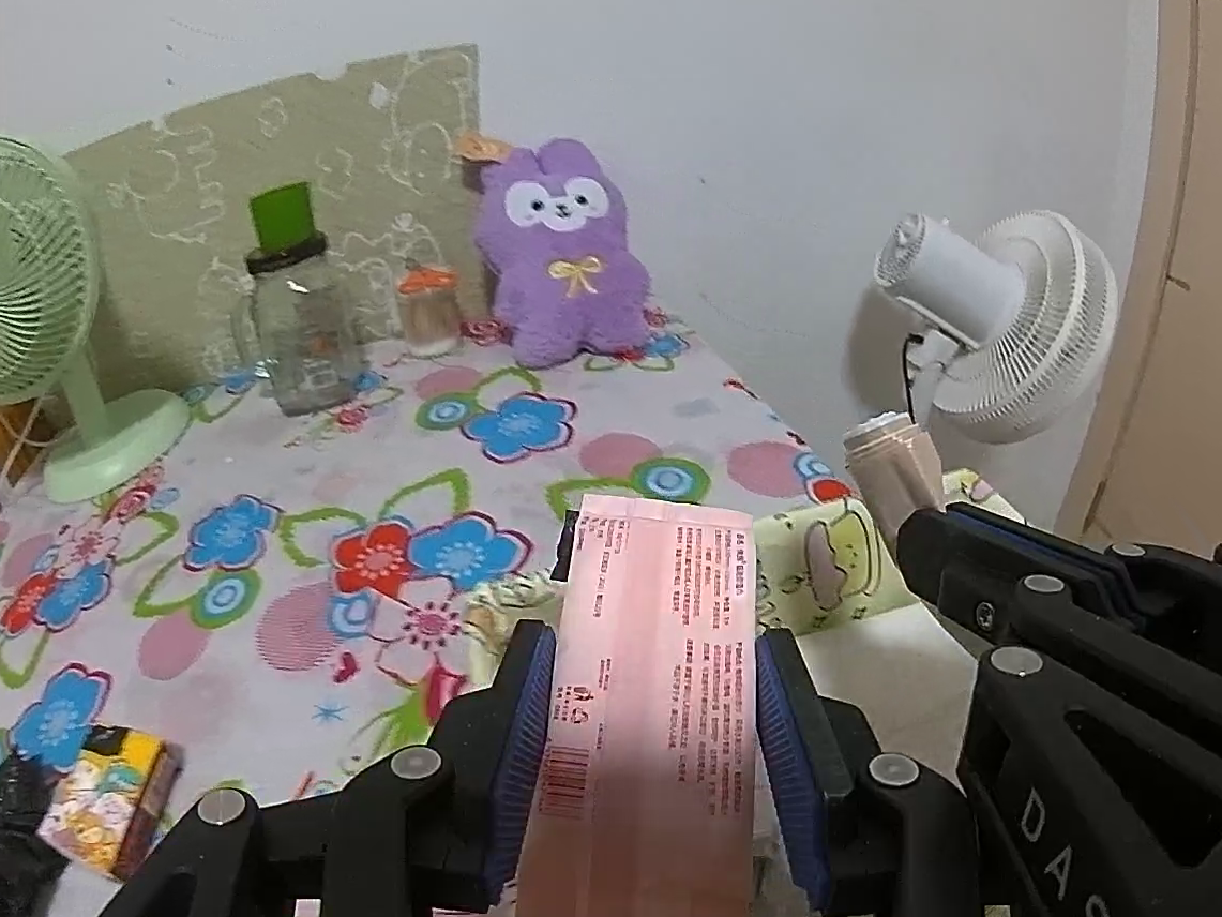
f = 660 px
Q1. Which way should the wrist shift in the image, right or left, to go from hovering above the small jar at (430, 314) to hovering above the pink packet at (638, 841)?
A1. Right

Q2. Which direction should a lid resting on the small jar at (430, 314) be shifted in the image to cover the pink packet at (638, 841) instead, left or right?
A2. Right

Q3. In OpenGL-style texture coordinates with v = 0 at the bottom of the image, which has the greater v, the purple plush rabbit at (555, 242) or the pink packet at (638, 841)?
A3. The purple plush rabbit

